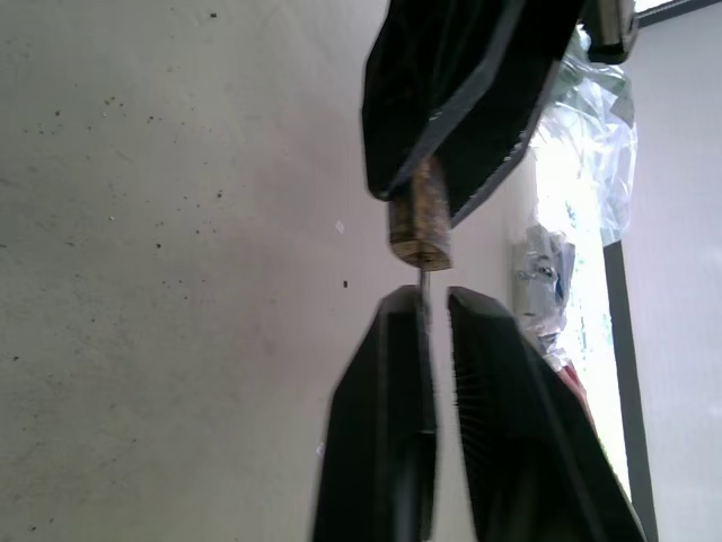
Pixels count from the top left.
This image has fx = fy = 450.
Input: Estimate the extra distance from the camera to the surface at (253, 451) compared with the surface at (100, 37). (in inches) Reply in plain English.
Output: Depth difference is 1.2 inches.
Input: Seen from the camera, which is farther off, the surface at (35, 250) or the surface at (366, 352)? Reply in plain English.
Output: Probably the surface at (35, 250).
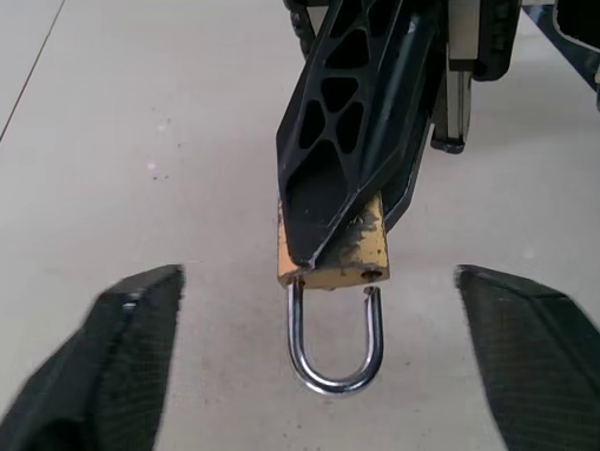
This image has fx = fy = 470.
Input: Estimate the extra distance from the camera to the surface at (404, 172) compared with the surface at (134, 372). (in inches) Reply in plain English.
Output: Depth difference is 1.5 inches.
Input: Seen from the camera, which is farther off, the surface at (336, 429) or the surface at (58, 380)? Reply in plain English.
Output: Probably the surface at (336, 429).
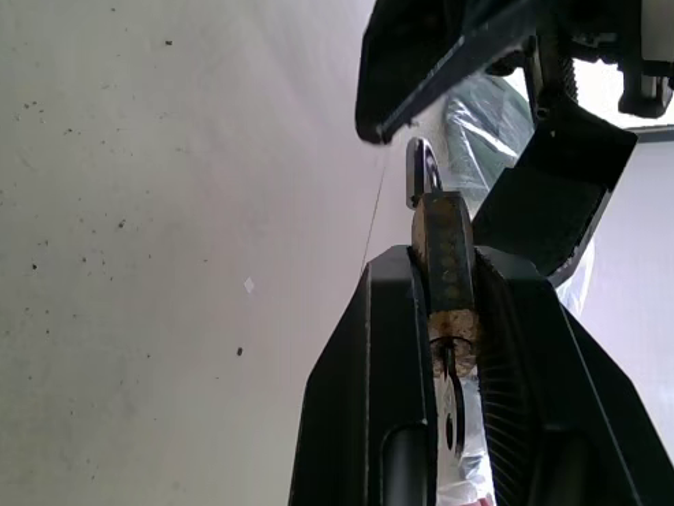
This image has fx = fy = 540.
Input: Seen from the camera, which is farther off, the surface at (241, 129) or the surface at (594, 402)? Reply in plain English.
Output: Probably the surface at (241, 129).
